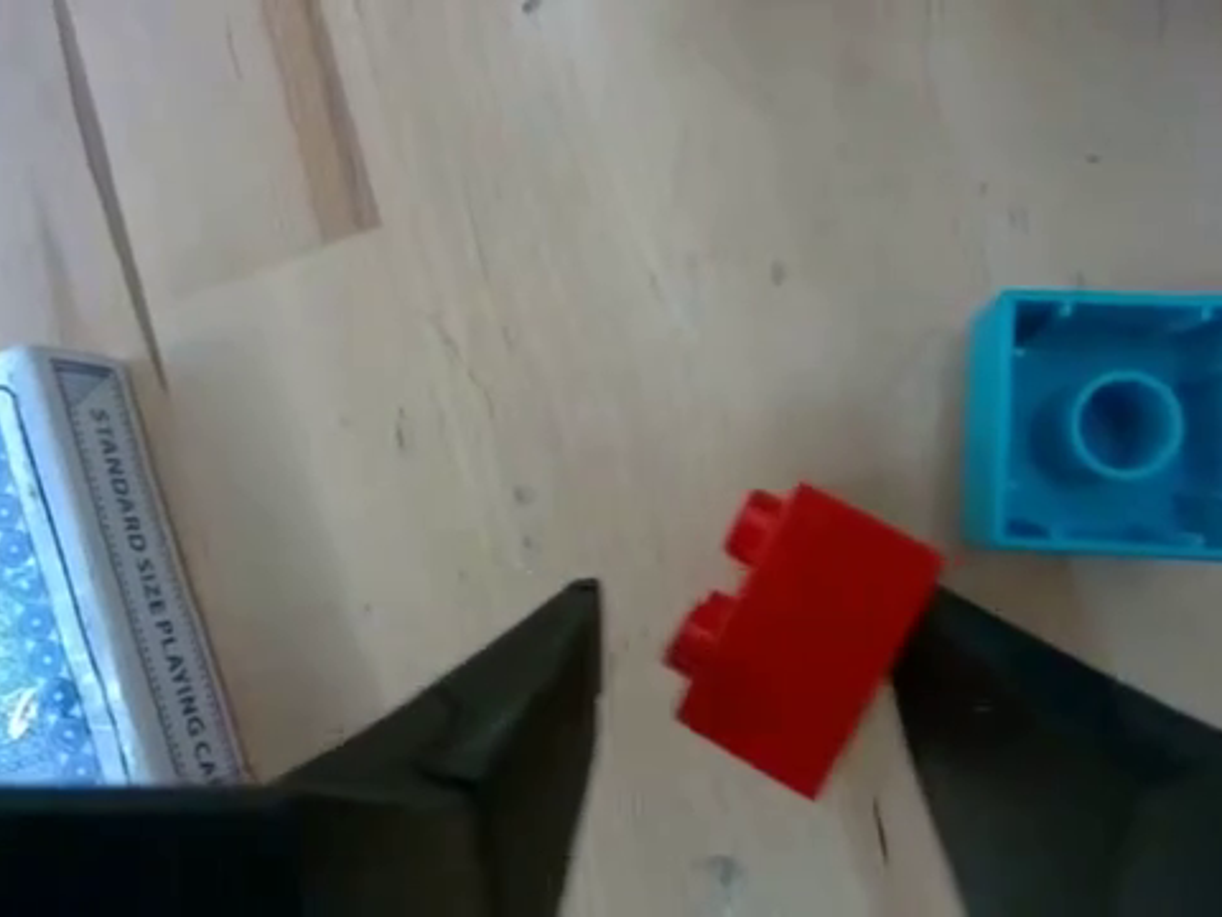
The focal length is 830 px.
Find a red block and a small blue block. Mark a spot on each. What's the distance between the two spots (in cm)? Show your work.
Red block: at (785, 648), depth ≈ 9.2 cm
Small blue block: at (1118, 424), depth ≈ 10.4 cm
Offset across the image ≈ 5.1 cm
Depth offset = 10.4 - 9.2 = 1.2 cm
Distance = √(offset across the image² + depth offset²) = √(5.1² + 1.2²) = 5.2 cm
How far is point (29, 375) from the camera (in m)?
0.120
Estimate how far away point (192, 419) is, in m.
0.136
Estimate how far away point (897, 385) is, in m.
0.124
